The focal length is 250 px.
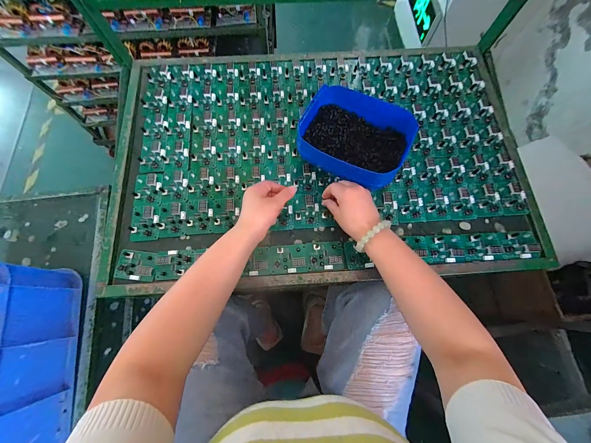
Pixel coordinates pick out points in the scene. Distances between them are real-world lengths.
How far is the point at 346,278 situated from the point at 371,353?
0.13 meters

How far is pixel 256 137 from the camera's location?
19.99 inches

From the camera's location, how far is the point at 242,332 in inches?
19.60

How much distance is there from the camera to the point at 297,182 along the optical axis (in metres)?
0.48

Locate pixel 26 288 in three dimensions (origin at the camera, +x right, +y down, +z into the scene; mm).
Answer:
(-416, 103, 385)

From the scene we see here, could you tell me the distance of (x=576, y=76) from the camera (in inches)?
31.95

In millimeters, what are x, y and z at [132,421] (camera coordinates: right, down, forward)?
(-136, 166, 207)

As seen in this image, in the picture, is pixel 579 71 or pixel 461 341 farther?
pixel 579 71

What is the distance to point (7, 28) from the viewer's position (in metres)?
0.62

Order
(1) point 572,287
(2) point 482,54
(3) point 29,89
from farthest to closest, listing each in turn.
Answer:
(3) point 29,89 → (1) point 572,287 → (2) point 482,54

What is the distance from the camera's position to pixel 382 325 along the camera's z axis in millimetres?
417

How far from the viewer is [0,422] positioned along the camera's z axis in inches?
13.04

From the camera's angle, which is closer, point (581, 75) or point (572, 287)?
point (572, 287)

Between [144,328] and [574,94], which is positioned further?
[574,94]

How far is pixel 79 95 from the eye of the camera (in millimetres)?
811

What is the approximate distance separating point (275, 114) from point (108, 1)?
0.34m

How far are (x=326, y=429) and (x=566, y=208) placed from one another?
972 mm

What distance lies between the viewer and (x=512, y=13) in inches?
19.77

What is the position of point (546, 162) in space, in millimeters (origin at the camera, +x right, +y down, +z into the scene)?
(808, -190, 799)

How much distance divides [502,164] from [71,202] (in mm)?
878

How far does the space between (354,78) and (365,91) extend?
0.04 meters

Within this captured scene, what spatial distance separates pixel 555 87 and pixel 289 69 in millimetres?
984

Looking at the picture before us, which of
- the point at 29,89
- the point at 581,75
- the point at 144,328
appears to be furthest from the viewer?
the point at 29,89
